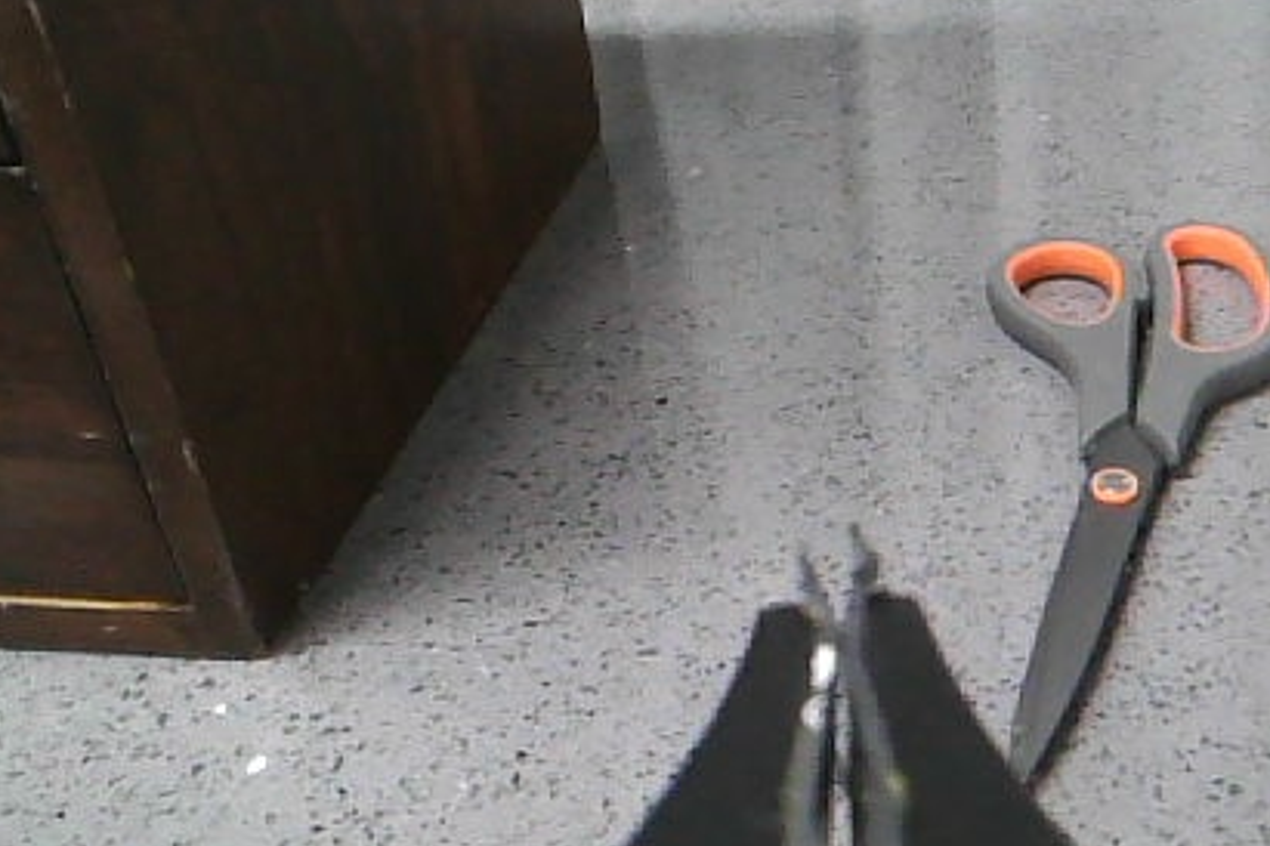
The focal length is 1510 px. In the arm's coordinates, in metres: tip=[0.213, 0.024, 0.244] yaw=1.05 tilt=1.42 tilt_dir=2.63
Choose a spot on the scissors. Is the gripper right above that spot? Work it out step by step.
Scissors: pixel (1147, 378)
Where the gripper would land: below the image
Gap right in the image ≈ 0.066 m
Gap up in the image ≈ 0.219 m
Image right, in the arm's axes = (cos(yaw), sin(yaw)) = (cos(1.05), sin(1.05)) = (0.498, 0.867)
Image up, in the arm's axes = (-sin(yaw), cos(yaw)) = (-0.867, 0.498)
Move = gap right × image right + gap up × image up = 0.066 × (0.498, 0.867) + 0.219 × (-0.867, 0.498) = (-0.157, 0.166) m
New position = tip + move = (0.213, 0.024) + (-0.157, 0.166) = (0.056, 0.190) m
Distance to move = √((-0.157)² + 0.166²) = 0.228 m
Lined up (within 0.02 m)? 0.228 ≥ 0.02, so no
